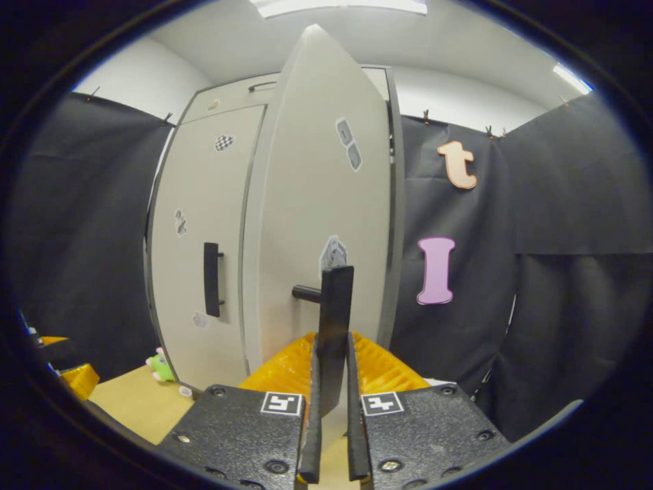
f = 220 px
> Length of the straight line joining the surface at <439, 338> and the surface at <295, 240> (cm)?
I'd say 94.4 cm.
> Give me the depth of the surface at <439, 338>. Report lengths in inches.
Roughly 30.9 in.
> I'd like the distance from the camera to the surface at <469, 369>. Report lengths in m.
About 0.756 m.
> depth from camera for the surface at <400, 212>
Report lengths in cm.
Somewhere near 31.5 cm.
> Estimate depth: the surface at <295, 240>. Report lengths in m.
About 0.149 m.
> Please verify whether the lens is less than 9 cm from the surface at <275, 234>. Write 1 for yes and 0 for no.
0
